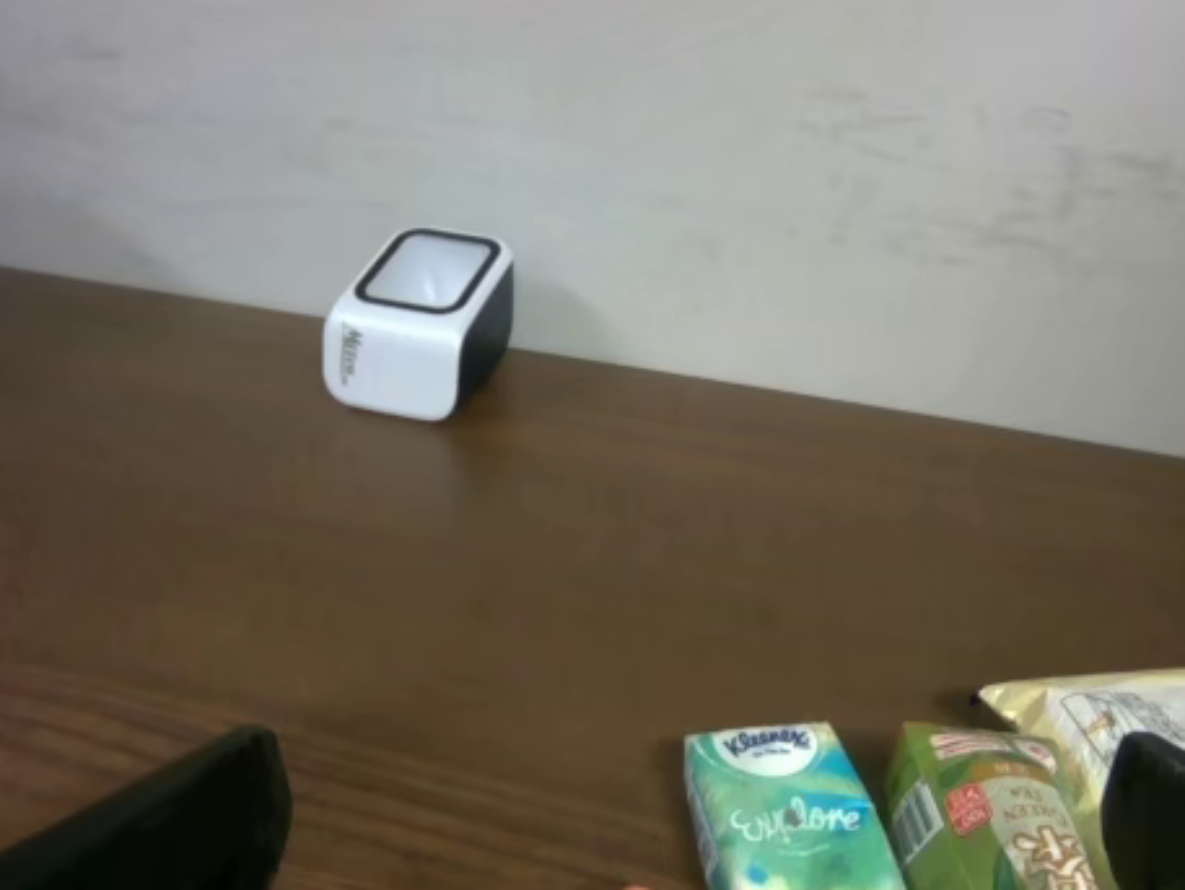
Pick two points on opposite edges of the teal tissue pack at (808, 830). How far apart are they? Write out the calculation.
Actual size ~ 5.9 cm
Endpoints: (697, 839), (883, 825)
Apparent size = sqrt((883 - 697)**2 + (839 - 825)**2) = 187 px
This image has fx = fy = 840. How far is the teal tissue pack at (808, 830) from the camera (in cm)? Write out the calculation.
Depth = focal length * actual size / apparent size = 840 * 5.9 / 187 = 26.5 cm
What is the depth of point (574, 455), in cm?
51.5
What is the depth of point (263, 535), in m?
0.410
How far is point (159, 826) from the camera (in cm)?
7.3
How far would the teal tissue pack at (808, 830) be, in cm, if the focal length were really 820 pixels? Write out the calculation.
Depth = focal length * actual size / apparent size = 820 * 5.9 / 187 = 25.9 cm
